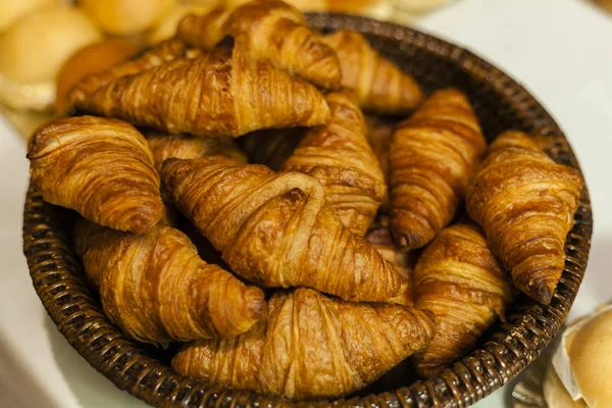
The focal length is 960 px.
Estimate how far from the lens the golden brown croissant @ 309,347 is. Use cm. 40.3 cm
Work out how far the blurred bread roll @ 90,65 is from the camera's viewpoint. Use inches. 24.2 in
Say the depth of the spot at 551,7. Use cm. 70.3 cm
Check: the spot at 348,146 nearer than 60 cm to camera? yes
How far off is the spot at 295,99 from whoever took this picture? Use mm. 445 mm
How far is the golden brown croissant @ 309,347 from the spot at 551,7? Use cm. 40.5 cm
